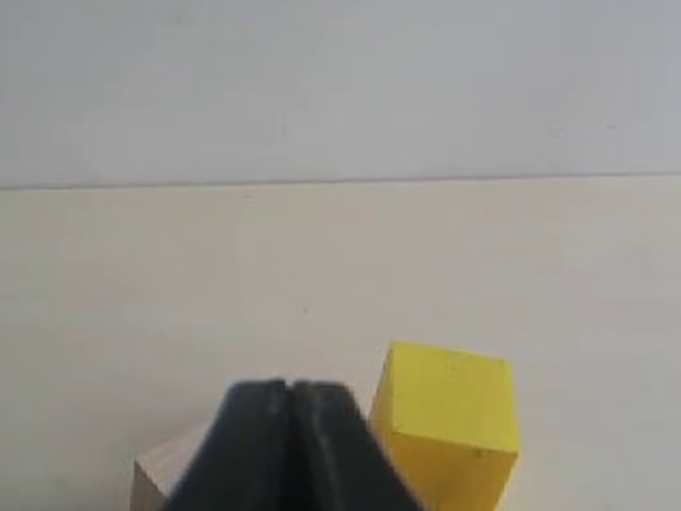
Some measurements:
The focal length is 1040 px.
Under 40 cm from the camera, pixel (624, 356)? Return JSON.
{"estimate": false}
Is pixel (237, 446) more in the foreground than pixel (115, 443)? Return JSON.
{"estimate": true}
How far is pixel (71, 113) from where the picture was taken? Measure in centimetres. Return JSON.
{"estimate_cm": 63.8}
